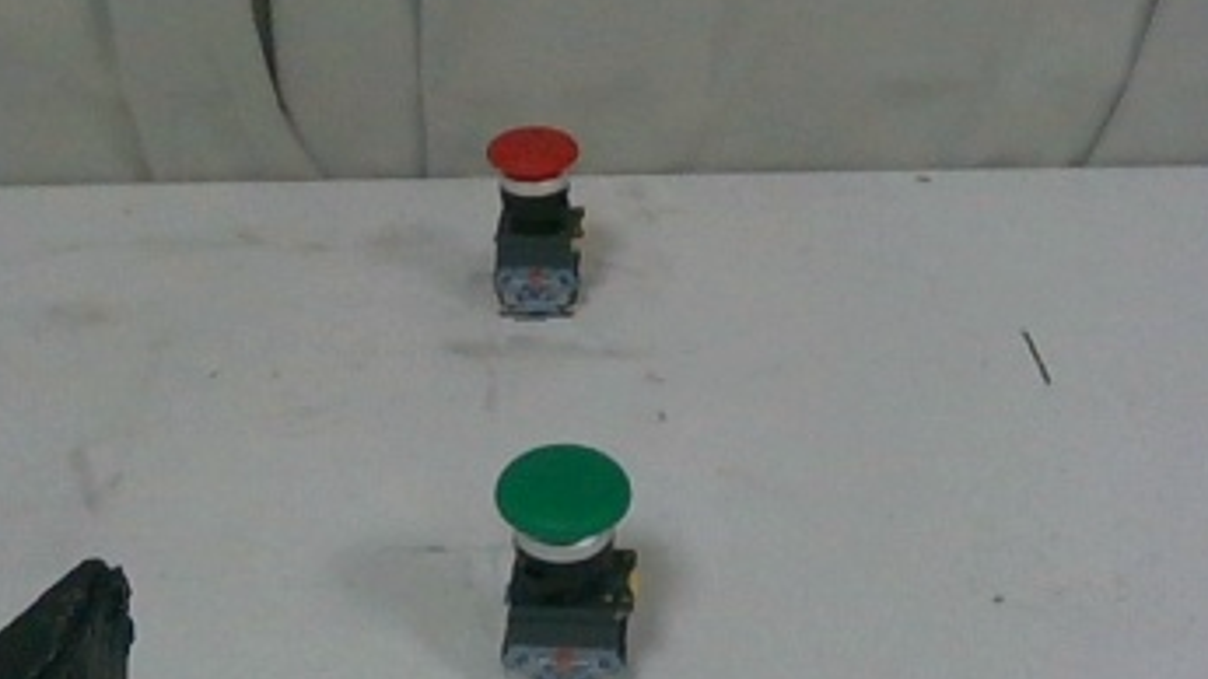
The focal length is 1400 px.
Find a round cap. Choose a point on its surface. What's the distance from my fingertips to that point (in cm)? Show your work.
Where the fingertips would meet: pixel (640, 568), depth ≈ 10.0 cm
Round cap: pixel (565, 491), depth ≈ 39.6 cm
Forward = object depth − fingertip depth = 39.6 − 10.0 = 29.6 cm
Right of the fingertips ≈ 0.2 cm
Down from the fingertips ≈ 4.5 cm
Total distance = √(forward² + right² + down²) = √(29.6² + 0.2² + 4.5²) = 29.9 cm
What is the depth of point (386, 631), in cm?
44.8
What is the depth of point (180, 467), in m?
0.524
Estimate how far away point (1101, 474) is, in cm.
50.4
